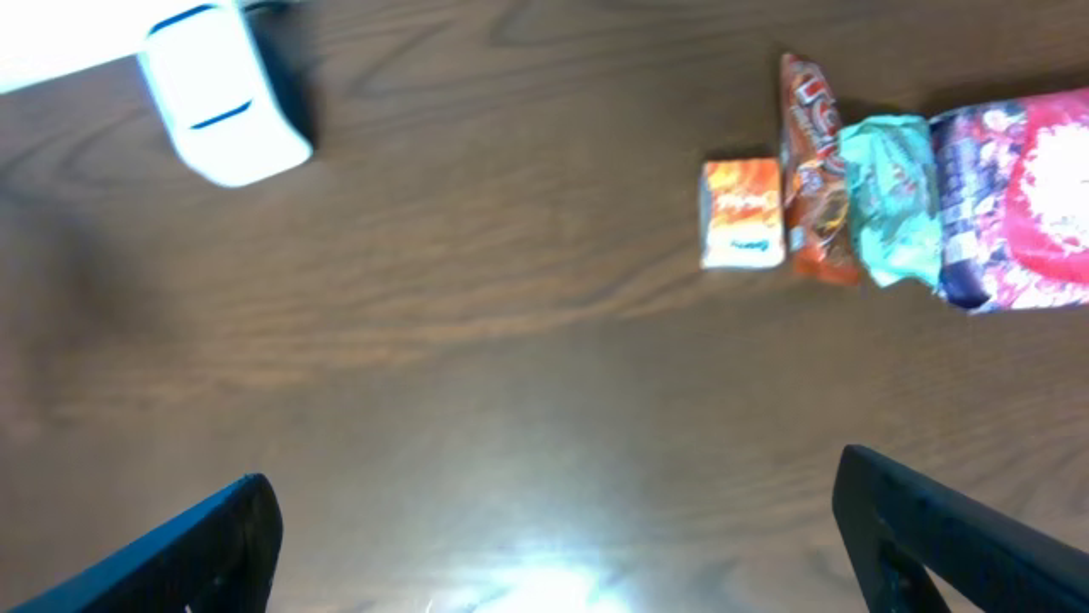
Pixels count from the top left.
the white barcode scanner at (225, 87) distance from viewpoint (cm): 43
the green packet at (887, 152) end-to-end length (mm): 112
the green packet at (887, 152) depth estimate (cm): 36
